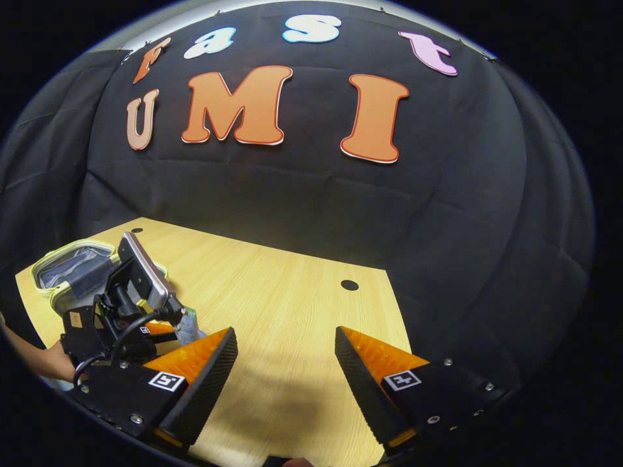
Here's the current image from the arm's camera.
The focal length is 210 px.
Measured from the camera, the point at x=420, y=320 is 698 mm away.
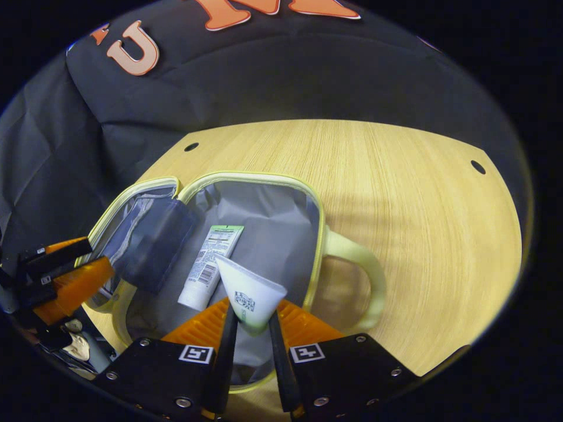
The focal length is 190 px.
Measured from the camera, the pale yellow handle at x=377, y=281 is 186 mm away.
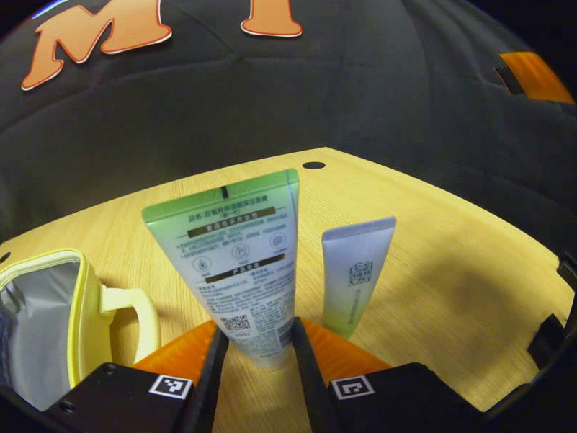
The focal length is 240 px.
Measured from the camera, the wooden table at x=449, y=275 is 219 mm away.
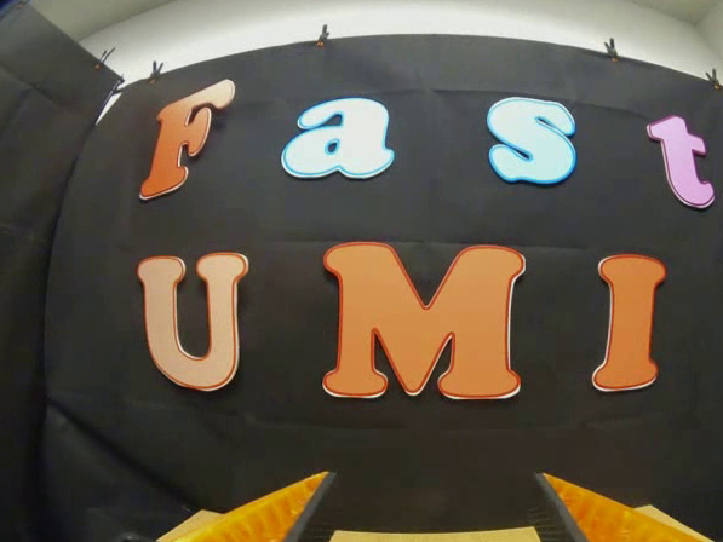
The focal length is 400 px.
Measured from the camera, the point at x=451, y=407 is 703 mm away.
